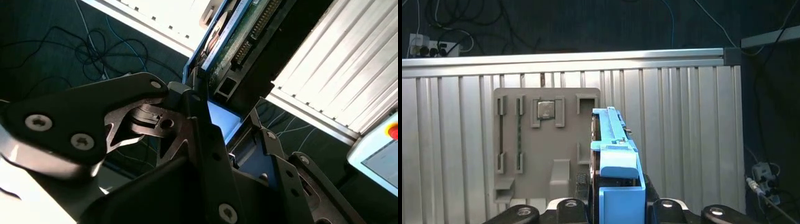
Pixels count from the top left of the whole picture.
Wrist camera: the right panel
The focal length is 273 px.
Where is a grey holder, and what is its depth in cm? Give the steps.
Pixel: (550, 145)
Opposite edges: (546, 88), (546, 201)
Apparent span = 201 - 88 = 113 px
True span ≈ 22.2 cm
Depth = focal length × true span / apparent span = 273 × 22.2 / 113 = 53.6 cm
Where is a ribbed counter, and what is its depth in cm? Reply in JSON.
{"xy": [446, 138], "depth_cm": 52.9}
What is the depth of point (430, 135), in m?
0.53
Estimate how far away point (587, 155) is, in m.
0.52
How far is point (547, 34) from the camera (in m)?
1.38
